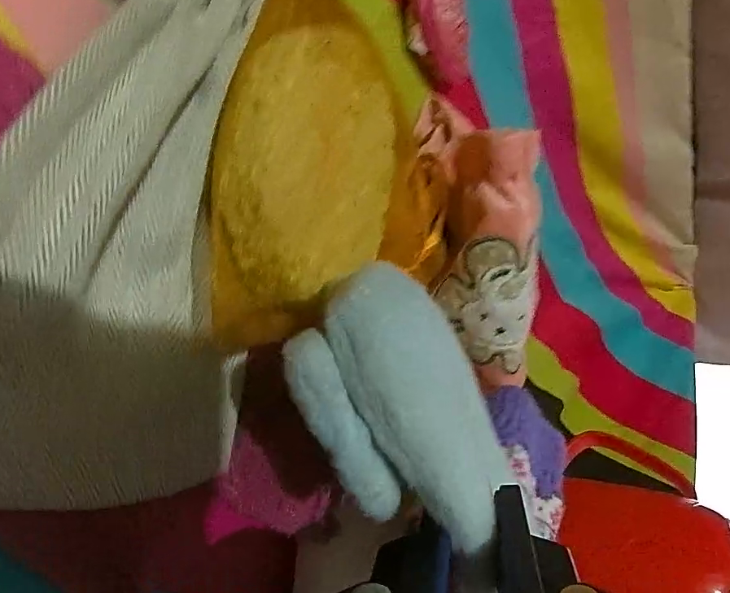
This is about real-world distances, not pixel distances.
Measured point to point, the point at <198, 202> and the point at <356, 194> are 44 millimetres apart.
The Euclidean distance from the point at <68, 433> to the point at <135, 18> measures 84 millimetres.
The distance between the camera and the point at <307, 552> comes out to 142 millimetres.
